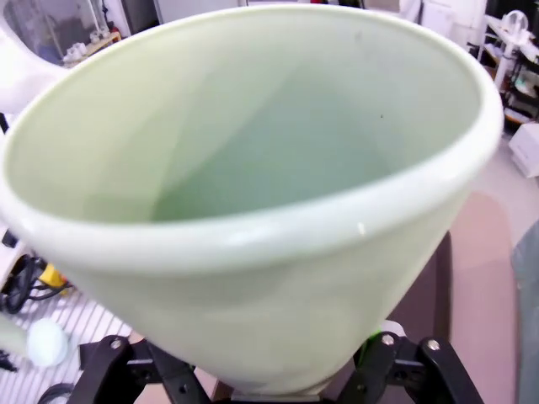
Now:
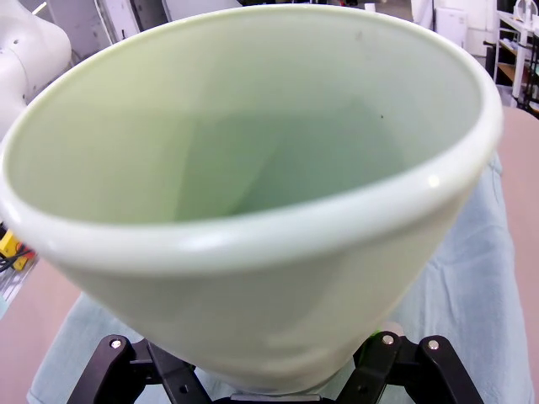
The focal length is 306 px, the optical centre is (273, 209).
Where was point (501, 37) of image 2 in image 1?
[486, 42]
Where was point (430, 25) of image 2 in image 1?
[416, 17]
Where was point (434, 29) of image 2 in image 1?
[420, 22]
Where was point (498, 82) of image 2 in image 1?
hidden
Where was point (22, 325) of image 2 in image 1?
hidden
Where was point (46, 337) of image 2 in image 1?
hidden
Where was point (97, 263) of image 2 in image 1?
on the gripper
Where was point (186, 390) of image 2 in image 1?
on the gripper
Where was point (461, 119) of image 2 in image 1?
on the gripper
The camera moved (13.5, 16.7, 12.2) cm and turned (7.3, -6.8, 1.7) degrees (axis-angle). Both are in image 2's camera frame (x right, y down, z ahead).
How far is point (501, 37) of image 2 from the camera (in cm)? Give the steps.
In image 1: (486, 42)
Lens distortion: too large to triangulate
Depth by eye ≈ 181.4 cm
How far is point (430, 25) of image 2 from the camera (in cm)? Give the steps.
In image 1: (416, 17)
Lens distortion: too large to triangulate
Depth by eye ≈ 261.7 cm
